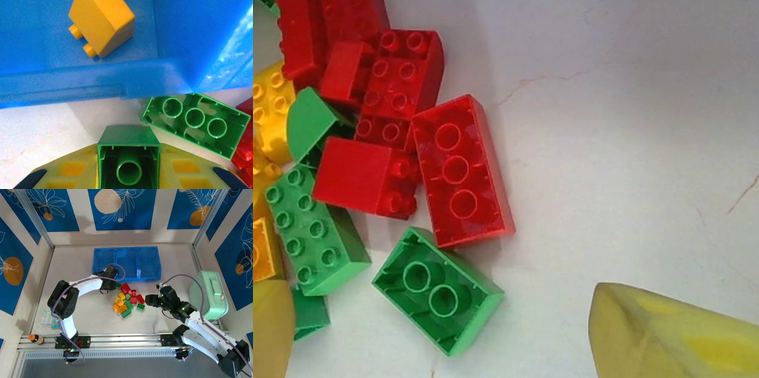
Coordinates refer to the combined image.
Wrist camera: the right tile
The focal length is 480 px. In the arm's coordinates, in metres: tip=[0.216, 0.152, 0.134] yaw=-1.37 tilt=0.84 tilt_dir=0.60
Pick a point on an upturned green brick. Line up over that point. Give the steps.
Upturned green brick: pixel (439, 290)
Spot straight below the gripper: (557, 290)
Gap right in the picture ≈ -0.047 m
Gap up in the picture ≈ 0.000 m
Picture right, in the arm's axes = (cos(yaw), sin(yaw)) = (cos(-1.37), sin(-1.37)) = (0.199, -0.980)
Picture up, in the arm's axes = (-sin(yaw), cos(yaw)) = (0.980, 0.199)
Move = gap right · picture right + gap up · picture up = -0.047 · (0.199, -0.980) + 0.000 · (0.980, 0.199) = (-0.009, 0.046) m
Goal = tip + move = (0.216, 0.152) + (-0.009, 0.046) = (0.207, 0.198) m
Length of the move = √((-0.009)² + 0.046²) = 0.047 m
Lined up before the move (within 0.02 m)? 0.047 ≥ 0.02, so no
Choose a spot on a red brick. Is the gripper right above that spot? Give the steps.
Red brick: pixel (462, 169)
Spot straight below the gripper: (557, 290)
Gap right in the picture ≈ -0.035 m
Gap up in the picture ≈ 0.052 m
Picture right, in the arm's axes = (cos(yaw), sin(yaw)) = (cos(-1.37), sin(-1.37)) = (0.199, -0.980)
Picture up, in the arm's axes = (-sin(yaw), cos(yaw)) = (0.980, 0.199)
Move = gap right · picture right + gap up · picture up = -0.035 · (0.199, -0.980) + 0.052 · (0.980, 0.199) = (0.044, 0.045) m
Goal = tip + move = (0.216, 0.152) + (0.044, 0.045) = (0.260, 0.197) m
Length of the move = √(0.044² + 0.045²) = 0.063 m
Lined up (within 0.02 m)? 0.063 ≥ 0.02, so no
